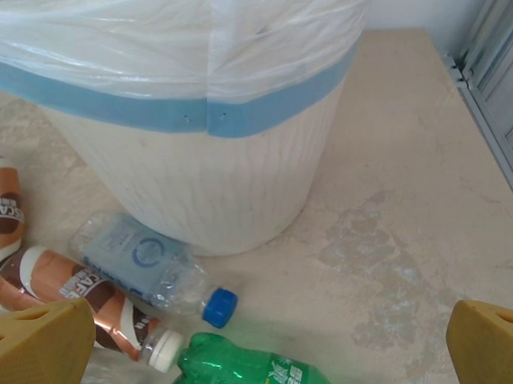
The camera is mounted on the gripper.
sideways move needed to align with the green bottle at column 226, row 375? [mm] Answer in JSON. Count right as positive. -> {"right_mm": -32}
What's the distance from my viewpoint to the green bottle at column 226, row 375? [mm] Answer in JSON. -> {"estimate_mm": 263}
Up or down in my own frame, to aim at the green bottle at column 226, row 375? Answer in JSON. -> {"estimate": "down"}
